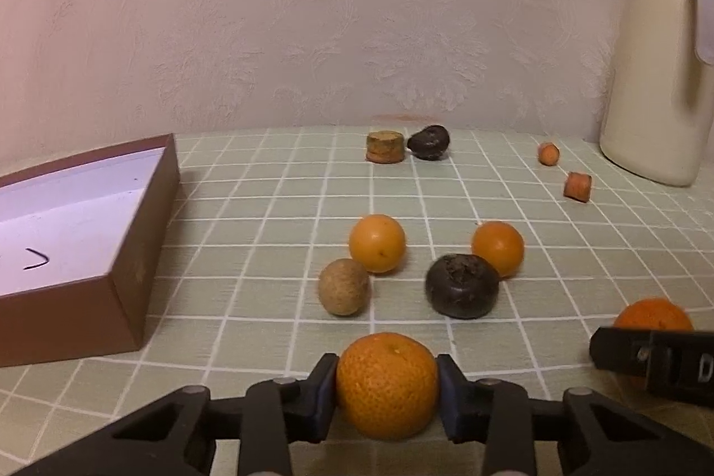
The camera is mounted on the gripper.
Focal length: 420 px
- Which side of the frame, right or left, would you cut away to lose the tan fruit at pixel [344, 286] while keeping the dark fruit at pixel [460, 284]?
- Left.
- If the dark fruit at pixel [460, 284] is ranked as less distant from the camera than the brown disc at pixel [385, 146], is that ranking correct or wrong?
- Correct.
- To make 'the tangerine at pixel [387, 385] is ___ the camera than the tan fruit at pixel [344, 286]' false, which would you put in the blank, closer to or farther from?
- Farther from.
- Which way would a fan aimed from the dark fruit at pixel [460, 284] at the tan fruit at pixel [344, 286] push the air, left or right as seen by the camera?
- Left.
